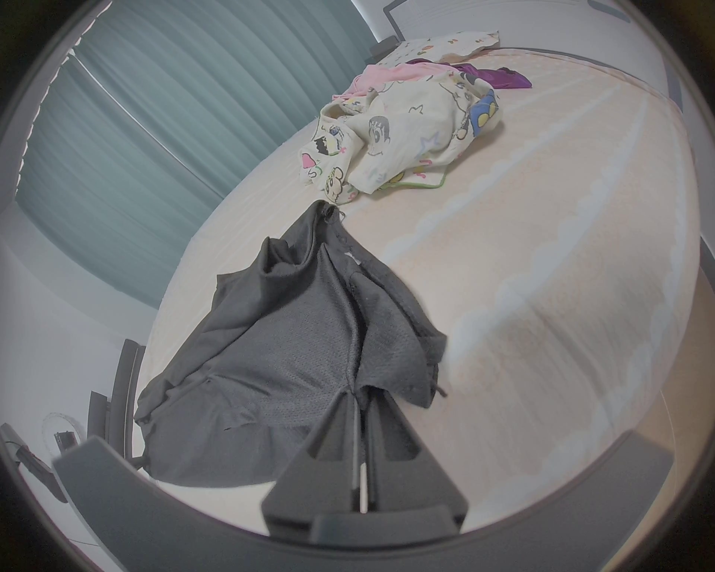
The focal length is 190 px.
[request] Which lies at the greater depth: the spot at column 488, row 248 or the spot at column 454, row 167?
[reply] The spot at column 454, row 167, it's more distant.
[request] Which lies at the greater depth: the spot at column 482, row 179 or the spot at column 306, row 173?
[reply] The spot at column 306, row 173, it's more distant.
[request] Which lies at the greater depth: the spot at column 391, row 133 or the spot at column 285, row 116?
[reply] The spot at column 285, row 116, it's more distant.
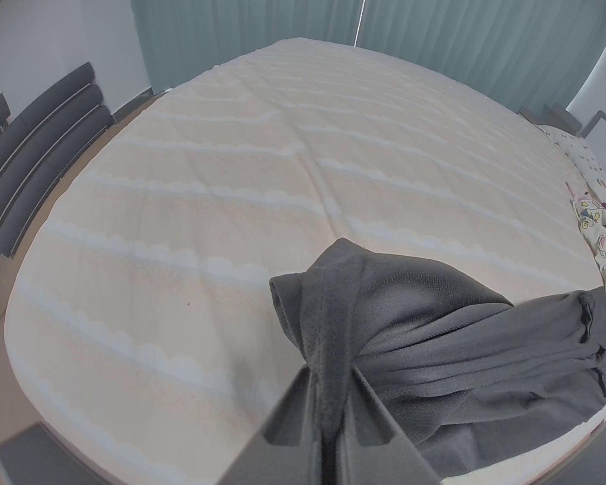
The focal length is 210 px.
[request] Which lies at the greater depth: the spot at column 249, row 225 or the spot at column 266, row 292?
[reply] The spot at column 249, row 225, it's more distant.
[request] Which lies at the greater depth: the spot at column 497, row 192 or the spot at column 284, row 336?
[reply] The spot at column 497, row 192, it's more distant.
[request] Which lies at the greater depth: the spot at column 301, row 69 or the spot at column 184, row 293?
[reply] The spot at column 301, row 69, it's more distant.
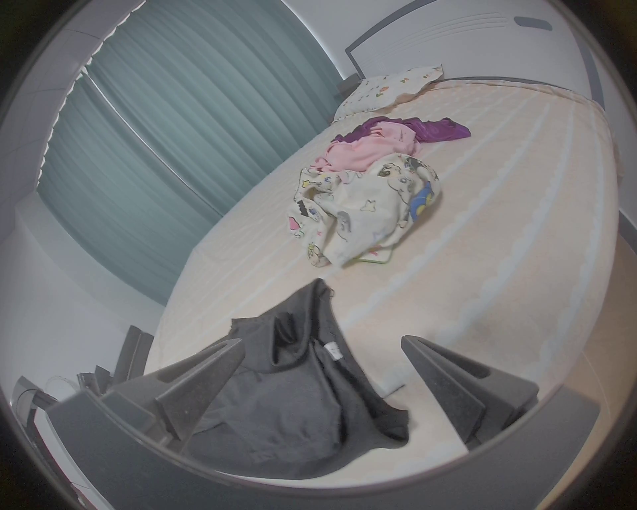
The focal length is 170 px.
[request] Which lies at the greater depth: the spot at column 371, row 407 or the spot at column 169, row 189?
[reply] The spot at column 169, row 189, it's more distant.
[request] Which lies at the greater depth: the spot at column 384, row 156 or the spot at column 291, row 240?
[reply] The spot at column 291, row 240, it's more distant.
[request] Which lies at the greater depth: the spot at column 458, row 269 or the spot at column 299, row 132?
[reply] The spot at column 299, row 132, it's more distant.
